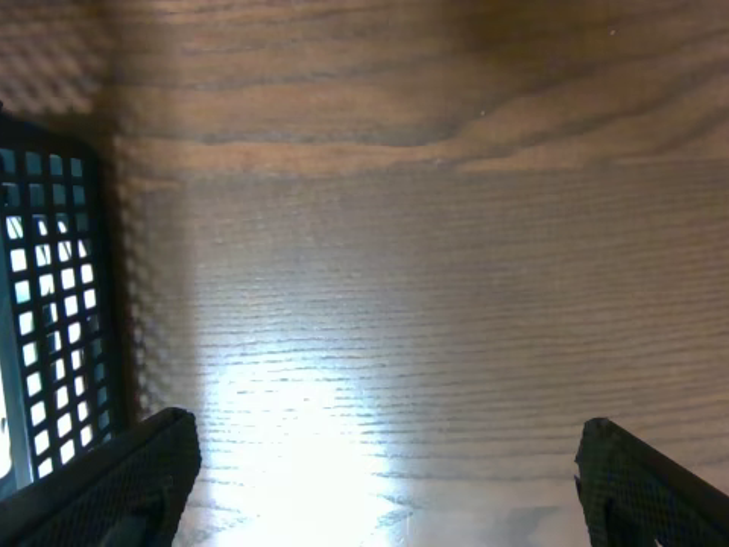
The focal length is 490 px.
depth to the spot at pixel x=240, y=281: 0.25 metres.
the spot at pixel x=599, y=316 depth estimate: 0.24 metres.
depth of the spot at pixel x=193, y=227: 0.25 metres.
camera depth of the spot at pixel x=381, y=146: 0.24 metres.
the spot at pixel x=501, y=488 depth value: 0.26 metres.
the spot at pixel x=302, y=480 z distance from camera: 0.27 metres.
